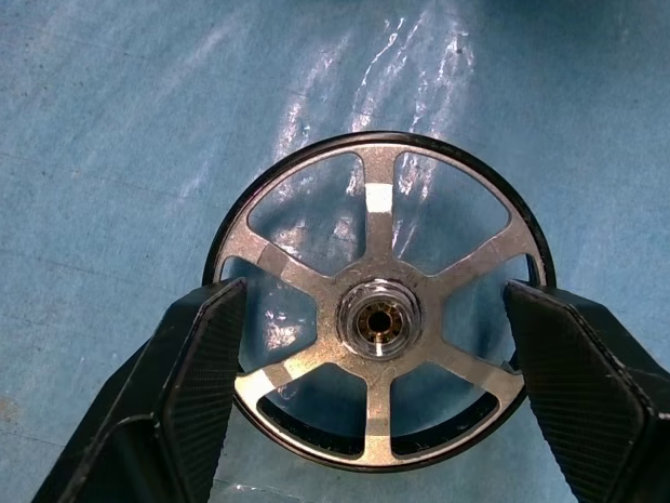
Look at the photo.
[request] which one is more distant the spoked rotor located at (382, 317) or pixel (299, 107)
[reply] Pixel (299, 107)
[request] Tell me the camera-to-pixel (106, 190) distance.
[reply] Roughly 12.7 cm
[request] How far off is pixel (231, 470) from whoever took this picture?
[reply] Roughly 11.9 cm
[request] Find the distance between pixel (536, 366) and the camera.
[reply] Roughly 8.8 cm
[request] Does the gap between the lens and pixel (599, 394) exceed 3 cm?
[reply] Yep
